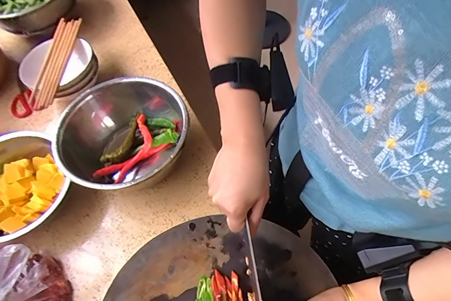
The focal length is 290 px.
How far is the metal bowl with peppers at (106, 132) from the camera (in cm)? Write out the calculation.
Opposite edges: (53, 133), (187, 133)
True size ≈ 25.6 cm
Apparent size = 187 - 53 = 134 px
Depth = focal length · true size / apparent size = 290 · 25.6 / 134 = 55.4 cm
